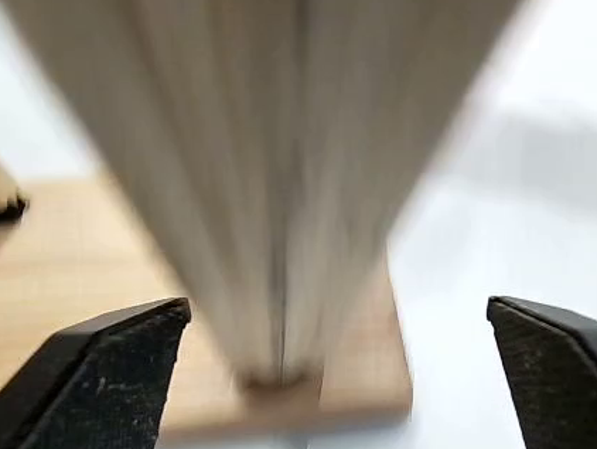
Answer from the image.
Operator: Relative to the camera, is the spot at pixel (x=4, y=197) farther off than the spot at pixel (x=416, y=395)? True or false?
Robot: true
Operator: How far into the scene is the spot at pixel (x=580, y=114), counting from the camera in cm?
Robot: 26.9 cm
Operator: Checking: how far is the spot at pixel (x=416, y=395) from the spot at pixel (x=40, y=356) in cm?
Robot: 13.7 cm
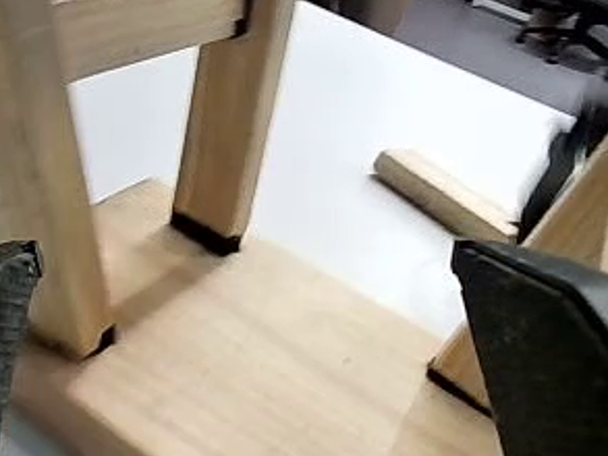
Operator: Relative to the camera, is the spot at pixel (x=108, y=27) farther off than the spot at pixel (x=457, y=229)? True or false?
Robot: false
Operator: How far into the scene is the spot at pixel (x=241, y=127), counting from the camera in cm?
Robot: 25.9 cm
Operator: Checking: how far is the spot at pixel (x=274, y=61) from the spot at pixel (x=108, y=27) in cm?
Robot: 8.7 cm
